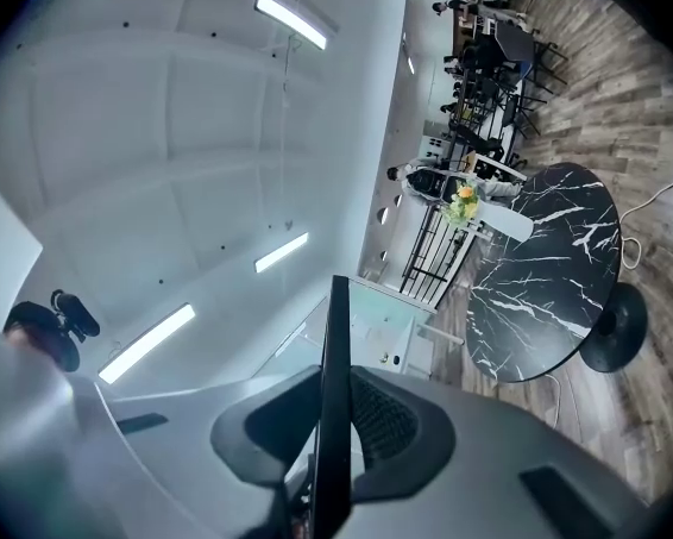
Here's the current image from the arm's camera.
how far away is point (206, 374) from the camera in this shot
2.58 meters.
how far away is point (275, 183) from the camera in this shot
3.17 meters.
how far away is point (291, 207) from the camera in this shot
3.80 meters.
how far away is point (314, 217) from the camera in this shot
4.39 meters.
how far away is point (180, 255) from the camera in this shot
2.02 meters.
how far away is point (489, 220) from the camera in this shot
0.54 meters.
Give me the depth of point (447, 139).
6.78 meters.
